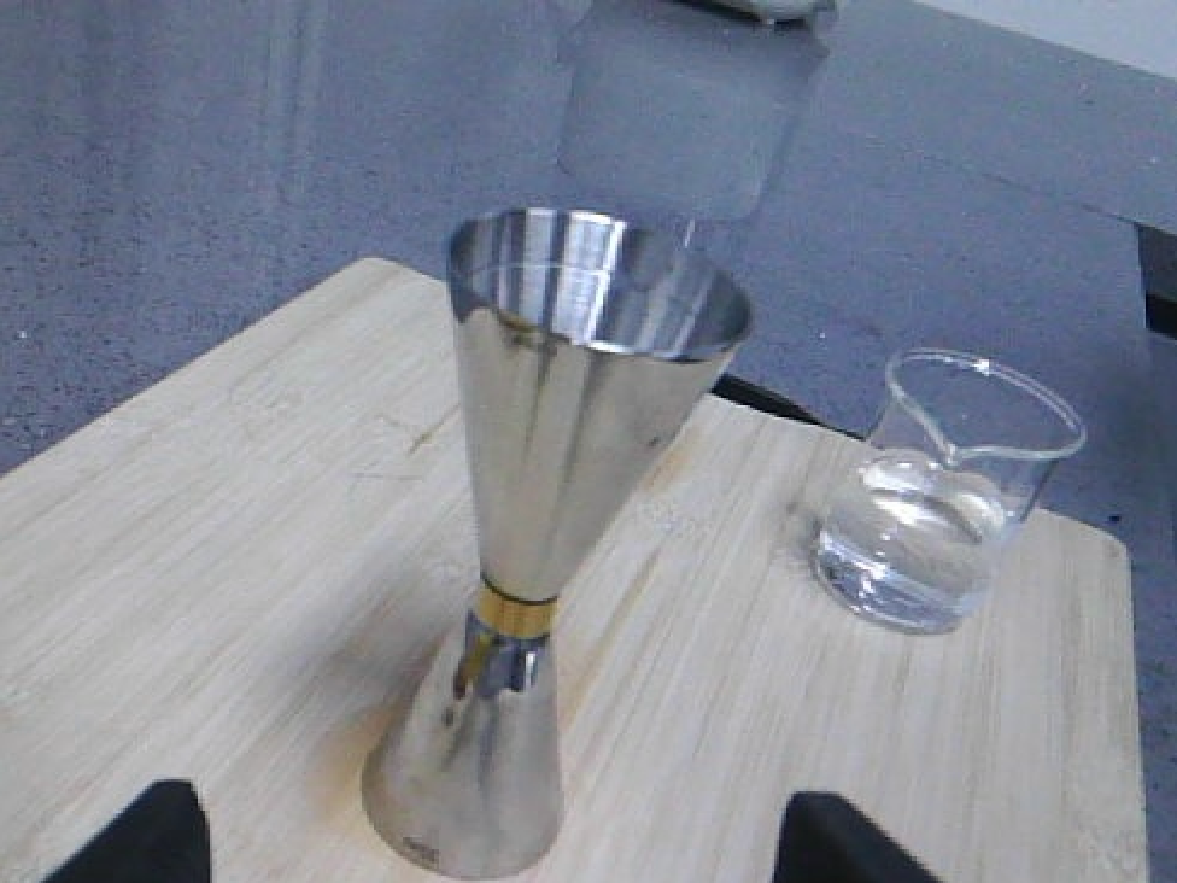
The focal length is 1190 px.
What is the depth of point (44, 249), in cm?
42.7
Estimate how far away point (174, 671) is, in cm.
25.1
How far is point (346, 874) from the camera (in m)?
0.22
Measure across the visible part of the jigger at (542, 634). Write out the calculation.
True size ~ 12.2 cm
Edges: (503, 874), (610, 217)
Apparent size = sqrt((610 - 503)**2 + (874 - 217)**2) = 666 px
